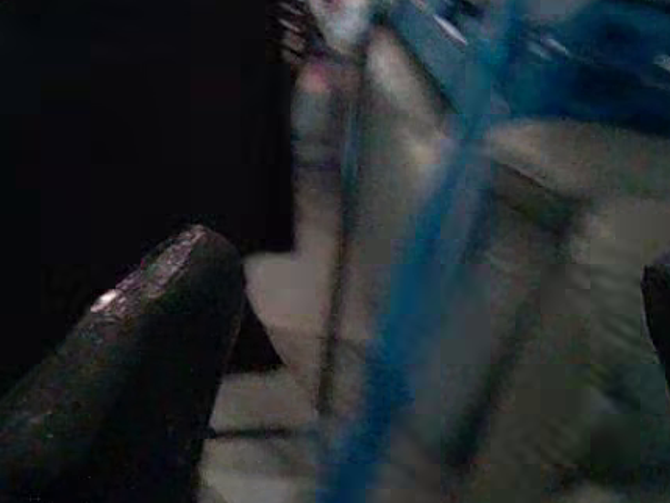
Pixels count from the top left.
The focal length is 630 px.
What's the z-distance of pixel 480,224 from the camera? Estimated at 30.1 in.
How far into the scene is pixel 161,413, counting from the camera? 2.9 in, roughly.
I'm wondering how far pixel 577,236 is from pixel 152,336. Estimated: 22.2 in.
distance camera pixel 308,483 About 36.2 in from the camera.
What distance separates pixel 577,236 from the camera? Depth: 22.7 in.
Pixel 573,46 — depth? Roughly 28.1 in from the viewpoint.
